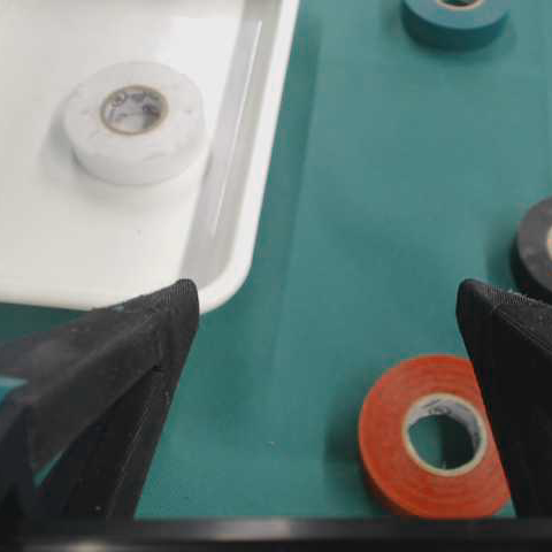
direct distance the orange roll at (437, 435)–the white roll at (135, 121) (m): 0.242
width (the white roll at (135, 121)) (m): 0.074
nearer to lens (the orange roll at (437, 435) / the white roll at (135, 121)): orange roll
